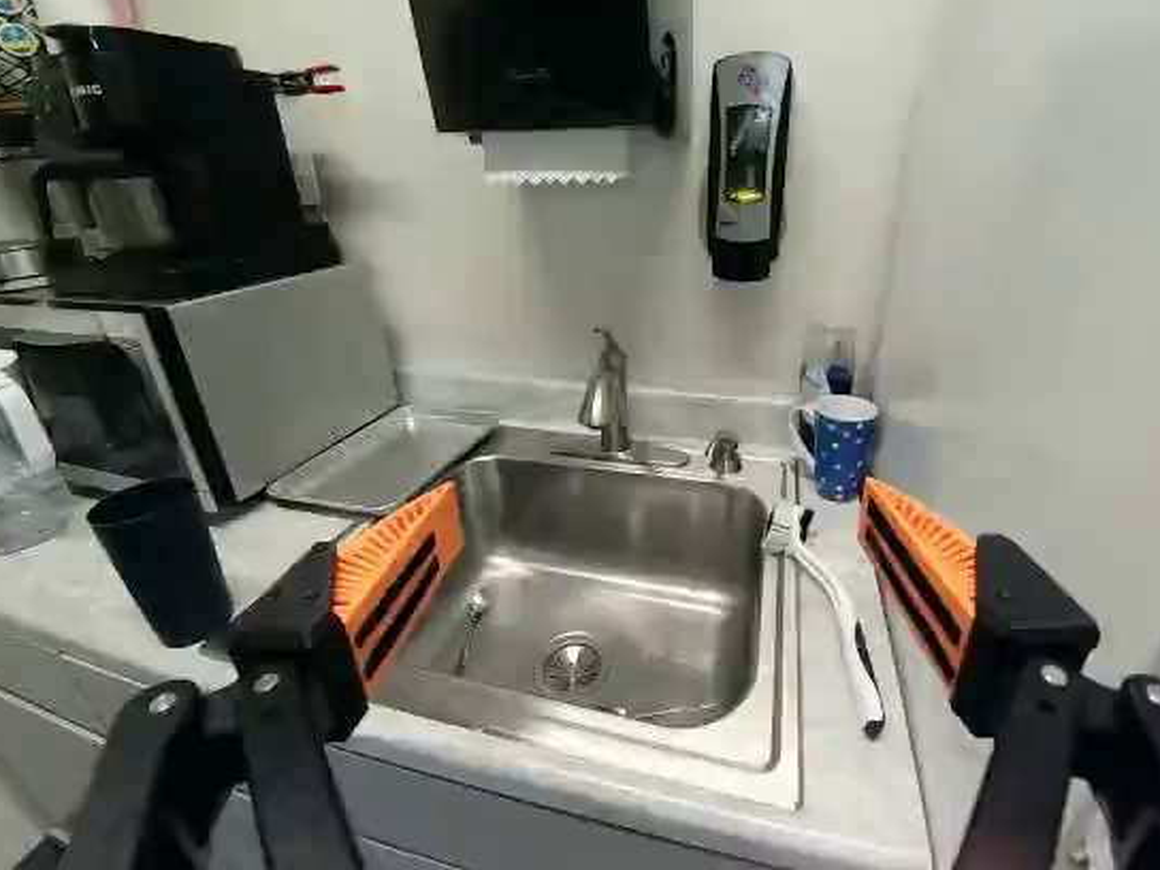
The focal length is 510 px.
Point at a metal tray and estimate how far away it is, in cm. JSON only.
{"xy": [387, 463], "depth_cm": 88.7}
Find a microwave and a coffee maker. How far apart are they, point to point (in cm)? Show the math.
Microwave: at (224, 389), depth ≈ 70.9 cm
Coffee maker: at (169, 199), depth ≈ 72.9 cm
Offset across the image ≈ 29.6 cm
Depth offset = 72.9 - 70.9 = 2.0 cm
Distance = sqrt(offset across the image^2 + depth offset^2) = sqrt(29.6^2 + 2.0^2) = 29.7 cm
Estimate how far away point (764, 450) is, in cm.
90.2
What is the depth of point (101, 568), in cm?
66.4
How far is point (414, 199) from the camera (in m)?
0.941
